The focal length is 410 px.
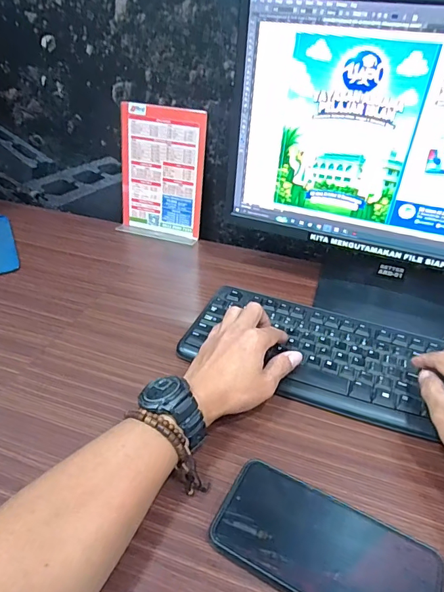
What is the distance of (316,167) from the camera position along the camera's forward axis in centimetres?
53.6

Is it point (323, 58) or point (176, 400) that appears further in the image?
point (323, 58)

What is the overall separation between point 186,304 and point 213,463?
255 millimetres

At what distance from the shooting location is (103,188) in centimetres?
78.6

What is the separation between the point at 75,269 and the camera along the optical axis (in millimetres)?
638

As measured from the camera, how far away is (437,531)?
0.329 metres

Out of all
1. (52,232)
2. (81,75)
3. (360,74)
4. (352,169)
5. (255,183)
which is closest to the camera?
(360,74)

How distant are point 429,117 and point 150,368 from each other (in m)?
0.426

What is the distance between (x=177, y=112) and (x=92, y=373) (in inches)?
17.22

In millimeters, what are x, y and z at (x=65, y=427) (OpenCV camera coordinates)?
(-153, 129, 402)

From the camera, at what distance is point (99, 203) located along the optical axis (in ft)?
2.649

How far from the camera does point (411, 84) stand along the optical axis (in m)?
0.455

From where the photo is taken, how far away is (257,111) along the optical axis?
20.87 inches

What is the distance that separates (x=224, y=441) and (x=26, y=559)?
19.3cm

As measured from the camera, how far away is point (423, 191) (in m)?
0.503

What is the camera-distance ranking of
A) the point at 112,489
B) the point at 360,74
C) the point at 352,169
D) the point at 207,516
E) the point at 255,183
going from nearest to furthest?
the point at 112,489, the point at 207,516, the point at 360,74, the point at 352,169, the point at 255,183

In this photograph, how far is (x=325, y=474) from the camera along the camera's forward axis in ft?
1.219

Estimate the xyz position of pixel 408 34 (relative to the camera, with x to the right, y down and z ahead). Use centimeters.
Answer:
(19.8, -27.7, 43.5)

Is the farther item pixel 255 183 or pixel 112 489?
pixel 255 183

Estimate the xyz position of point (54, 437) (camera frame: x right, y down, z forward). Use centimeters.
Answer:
(-16.0, 13.5, 39.3)

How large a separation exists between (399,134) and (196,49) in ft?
1.069

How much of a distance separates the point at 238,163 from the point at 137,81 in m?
0.242

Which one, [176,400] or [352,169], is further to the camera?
[352,169]
